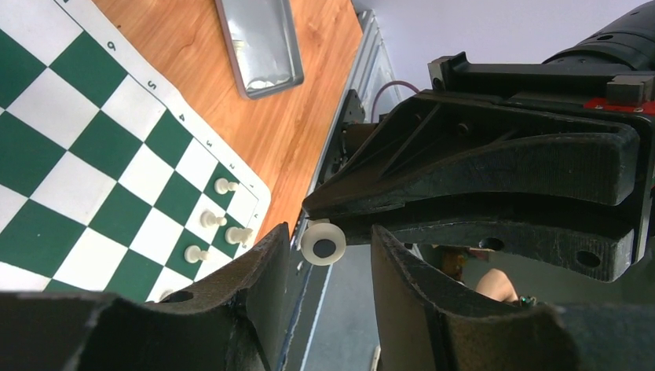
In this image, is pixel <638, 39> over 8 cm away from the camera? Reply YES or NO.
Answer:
YES
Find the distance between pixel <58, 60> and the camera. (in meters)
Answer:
0.220
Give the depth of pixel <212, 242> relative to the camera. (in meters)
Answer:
0.336
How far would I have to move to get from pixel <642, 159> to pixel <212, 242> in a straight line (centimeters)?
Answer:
32.2
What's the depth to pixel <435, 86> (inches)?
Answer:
6.6
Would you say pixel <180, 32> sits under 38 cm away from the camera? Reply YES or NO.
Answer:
YES
